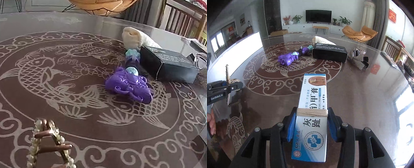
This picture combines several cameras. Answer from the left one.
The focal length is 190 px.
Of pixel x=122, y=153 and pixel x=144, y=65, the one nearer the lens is pixel x=122, y=153.
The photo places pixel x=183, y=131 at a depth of 0.214 metres.
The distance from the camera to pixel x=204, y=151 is 0.199 metres.
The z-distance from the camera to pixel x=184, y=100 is 0.280 metres.
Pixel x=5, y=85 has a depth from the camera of 0.196 metres.
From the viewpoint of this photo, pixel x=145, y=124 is 0.202 metres away.
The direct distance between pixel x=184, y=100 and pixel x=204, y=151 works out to 0.096 metres.
